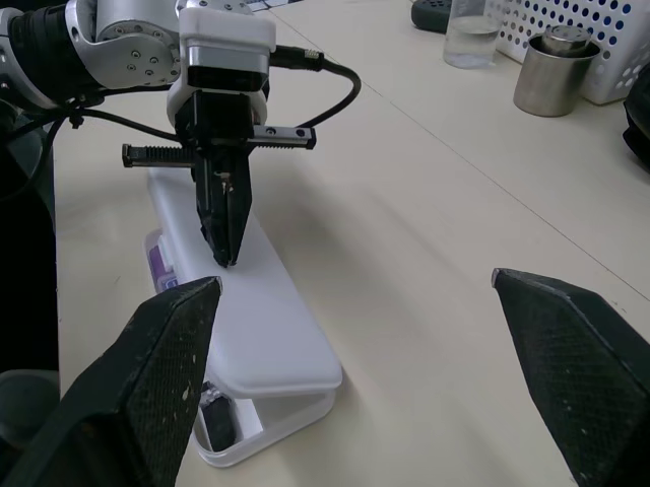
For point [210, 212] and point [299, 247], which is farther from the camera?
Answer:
point [299, 247]
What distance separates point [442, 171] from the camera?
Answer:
409 mm
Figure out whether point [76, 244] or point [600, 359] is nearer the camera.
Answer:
point [600, 359]
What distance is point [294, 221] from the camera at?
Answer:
357 mm
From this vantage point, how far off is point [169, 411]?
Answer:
69 mm
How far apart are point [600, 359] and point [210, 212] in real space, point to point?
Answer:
203 mm
